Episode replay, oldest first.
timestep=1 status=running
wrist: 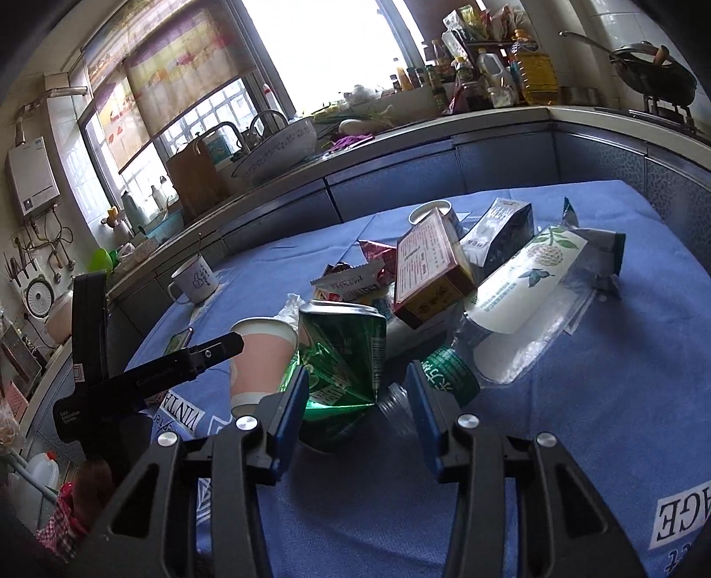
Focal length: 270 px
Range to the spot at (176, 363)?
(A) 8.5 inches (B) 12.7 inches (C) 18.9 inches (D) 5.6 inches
D
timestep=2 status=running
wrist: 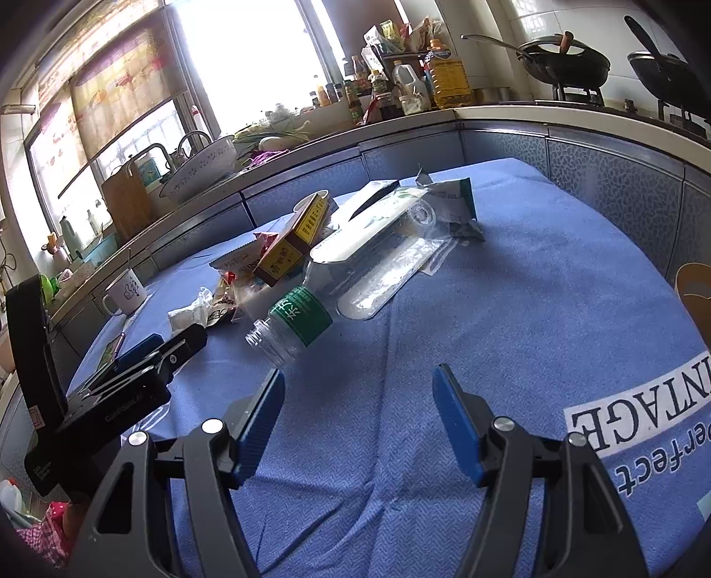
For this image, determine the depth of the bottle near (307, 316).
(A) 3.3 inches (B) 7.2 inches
B
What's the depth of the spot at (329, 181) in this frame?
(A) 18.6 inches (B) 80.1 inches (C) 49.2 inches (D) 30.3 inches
D
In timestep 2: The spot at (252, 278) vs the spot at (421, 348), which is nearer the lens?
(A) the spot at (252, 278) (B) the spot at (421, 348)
B
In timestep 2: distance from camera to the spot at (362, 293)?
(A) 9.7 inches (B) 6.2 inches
A
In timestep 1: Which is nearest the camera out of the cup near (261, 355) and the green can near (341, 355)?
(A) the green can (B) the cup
A
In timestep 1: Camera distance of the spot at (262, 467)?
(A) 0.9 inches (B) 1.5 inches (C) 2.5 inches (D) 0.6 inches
C
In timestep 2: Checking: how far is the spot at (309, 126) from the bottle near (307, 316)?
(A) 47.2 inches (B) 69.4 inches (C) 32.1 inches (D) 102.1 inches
A
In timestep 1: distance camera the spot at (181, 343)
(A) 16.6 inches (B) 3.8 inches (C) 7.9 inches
A
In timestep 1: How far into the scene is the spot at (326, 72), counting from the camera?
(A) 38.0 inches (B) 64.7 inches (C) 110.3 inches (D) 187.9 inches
A
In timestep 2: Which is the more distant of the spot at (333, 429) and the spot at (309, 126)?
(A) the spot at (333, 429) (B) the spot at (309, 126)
B
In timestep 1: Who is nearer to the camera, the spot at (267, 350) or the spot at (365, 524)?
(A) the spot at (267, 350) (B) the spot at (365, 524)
B
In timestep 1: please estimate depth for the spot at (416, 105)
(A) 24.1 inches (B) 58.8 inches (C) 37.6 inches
C
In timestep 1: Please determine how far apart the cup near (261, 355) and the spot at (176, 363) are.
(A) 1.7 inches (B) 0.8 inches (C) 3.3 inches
C
